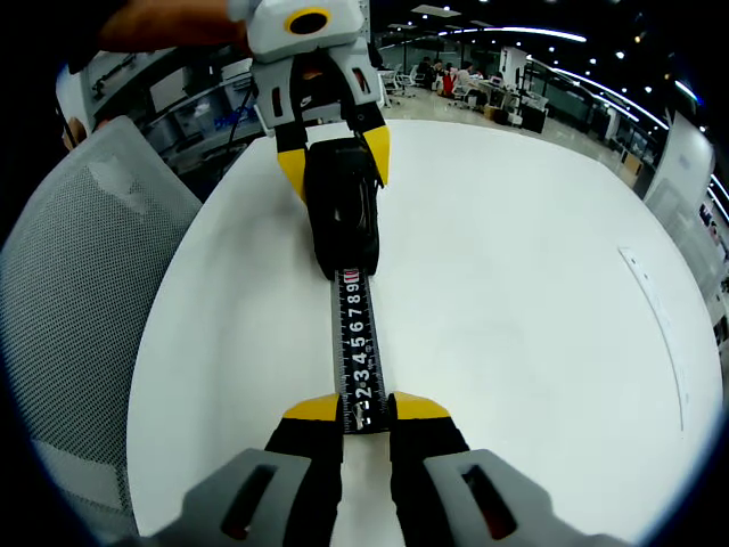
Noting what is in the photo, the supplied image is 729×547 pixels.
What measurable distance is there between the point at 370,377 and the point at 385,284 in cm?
7.5

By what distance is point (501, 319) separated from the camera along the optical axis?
155mm

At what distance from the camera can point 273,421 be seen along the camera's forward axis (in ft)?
0.38

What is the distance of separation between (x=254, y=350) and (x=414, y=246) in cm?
14.8

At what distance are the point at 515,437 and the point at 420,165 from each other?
0.32m

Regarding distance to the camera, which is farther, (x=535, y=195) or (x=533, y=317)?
(x=535, y=195)

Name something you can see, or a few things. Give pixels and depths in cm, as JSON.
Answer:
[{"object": "blade", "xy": [355, 331], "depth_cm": 14.0}]

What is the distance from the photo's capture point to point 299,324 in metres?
0.16

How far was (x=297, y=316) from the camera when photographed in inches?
6.36

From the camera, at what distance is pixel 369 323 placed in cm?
14.4

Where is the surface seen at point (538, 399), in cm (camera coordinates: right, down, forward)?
(11.2, 7.8, 11.6)

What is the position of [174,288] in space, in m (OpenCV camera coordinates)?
(-0.188, 0.007, 0.179)

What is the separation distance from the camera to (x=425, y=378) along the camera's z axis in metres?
0.13

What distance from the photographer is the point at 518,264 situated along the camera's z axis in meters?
0.19

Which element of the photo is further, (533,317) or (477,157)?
(477,157)

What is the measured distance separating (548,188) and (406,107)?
159.56 inches

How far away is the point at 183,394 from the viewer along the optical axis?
0.395 feet

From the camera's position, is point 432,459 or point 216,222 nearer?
point 432,459
